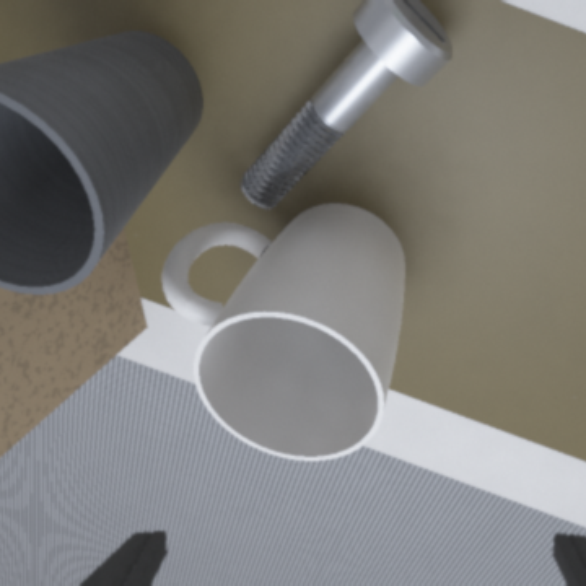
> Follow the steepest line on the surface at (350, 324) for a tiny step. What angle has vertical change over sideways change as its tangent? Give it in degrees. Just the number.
90
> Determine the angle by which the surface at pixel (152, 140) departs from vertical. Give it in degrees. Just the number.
6
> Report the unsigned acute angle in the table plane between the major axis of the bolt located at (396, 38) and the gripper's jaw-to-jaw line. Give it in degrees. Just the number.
48
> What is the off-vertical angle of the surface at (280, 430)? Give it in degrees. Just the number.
0
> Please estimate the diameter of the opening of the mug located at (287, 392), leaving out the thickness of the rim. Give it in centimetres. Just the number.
7
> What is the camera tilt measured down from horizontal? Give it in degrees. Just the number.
52
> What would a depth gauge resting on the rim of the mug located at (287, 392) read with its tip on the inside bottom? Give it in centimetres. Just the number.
9
